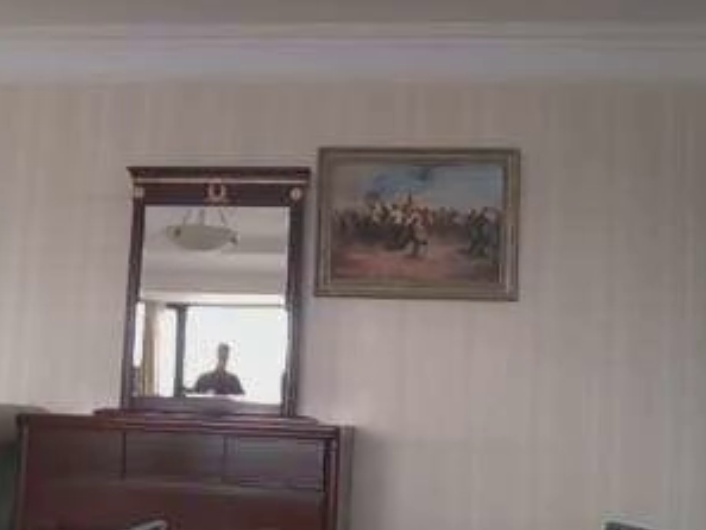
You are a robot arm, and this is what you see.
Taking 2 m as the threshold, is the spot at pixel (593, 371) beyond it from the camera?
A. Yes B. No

A. Yes

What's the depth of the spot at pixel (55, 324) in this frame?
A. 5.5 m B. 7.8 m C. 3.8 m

C. 3.8 m

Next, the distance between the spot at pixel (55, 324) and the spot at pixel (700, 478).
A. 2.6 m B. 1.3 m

A. 2.6 m

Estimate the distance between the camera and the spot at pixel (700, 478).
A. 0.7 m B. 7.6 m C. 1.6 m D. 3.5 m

D. 3.5 m

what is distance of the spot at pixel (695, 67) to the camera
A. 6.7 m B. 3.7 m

B. 3.7 m

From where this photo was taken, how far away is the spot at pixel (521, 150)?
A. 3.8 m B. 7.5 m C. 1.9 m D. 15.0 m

A. 3.8 m

